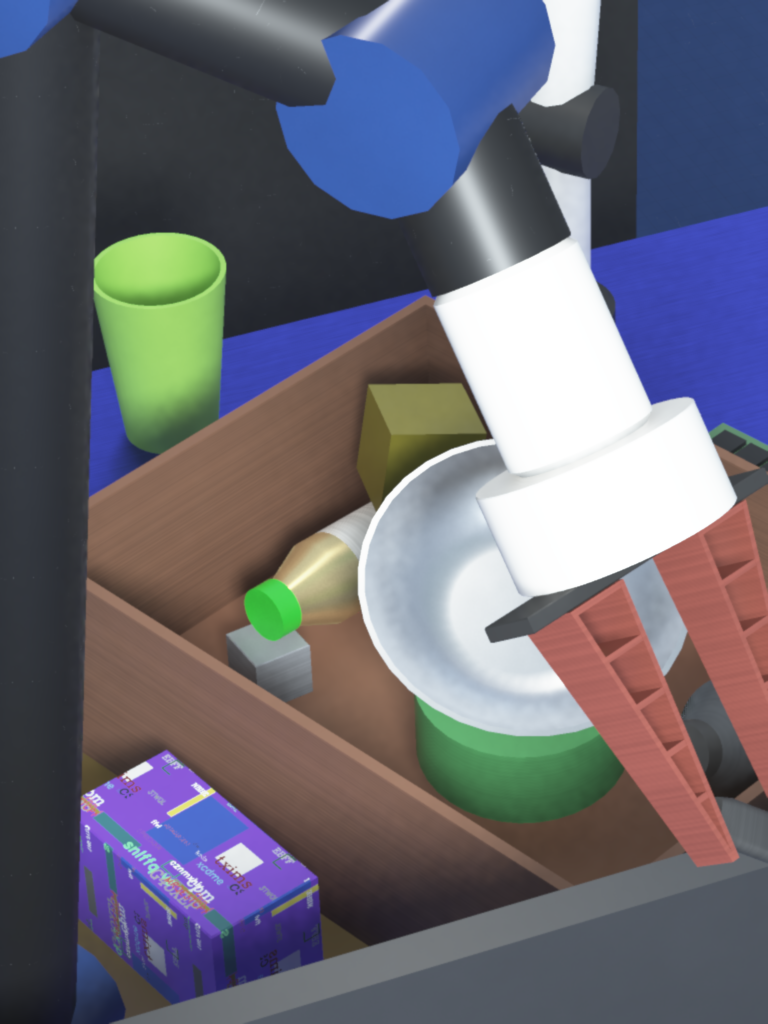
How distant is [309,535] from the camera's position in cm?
191.1

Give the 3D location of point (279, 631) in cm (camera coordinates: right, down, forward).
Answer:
(-5.5, 6.2, 179.4)

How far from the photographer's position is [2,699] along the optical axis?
131.1 cm

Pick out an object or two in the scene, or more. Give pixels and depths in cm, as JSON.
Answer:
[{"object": "box", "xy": [191, 885], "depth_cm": 160.4}, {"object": "cube", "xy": [411, 431], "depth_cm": 179.4}]

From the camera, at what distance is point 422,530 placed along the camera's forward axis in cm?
172.0

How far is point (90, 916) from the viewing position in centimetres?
168.2

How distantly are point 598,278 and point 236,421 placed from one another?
38.6 centimetres

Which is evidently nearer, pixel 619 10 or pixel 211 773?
pixel 211 773

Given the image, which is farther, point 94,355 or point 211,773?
point 94,355

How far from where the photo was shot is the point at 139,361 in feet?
6.413

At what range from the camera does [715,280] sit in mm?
2124

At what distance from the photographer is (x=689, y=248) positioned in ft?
7.064

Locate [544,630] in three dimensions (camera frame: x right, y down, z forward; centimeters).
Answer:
(5.4, 4.0, 115.7)

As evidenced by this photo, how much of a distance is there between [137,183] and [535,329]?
4.004ft

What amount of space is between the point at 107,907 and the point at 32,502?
1.498ft

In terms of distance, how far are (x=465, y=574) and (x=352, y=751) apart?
151mm

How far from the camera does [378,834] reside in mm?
1618
